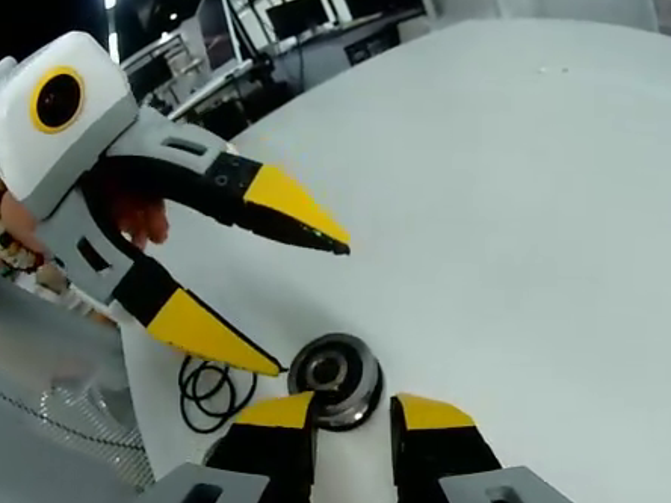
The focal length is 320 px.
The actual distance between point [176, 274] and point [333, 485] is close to 24.3 centimetres.
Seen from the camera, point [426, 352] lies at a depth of 14.1 centimetres.
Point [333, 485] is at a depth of 11.1 centimetres.
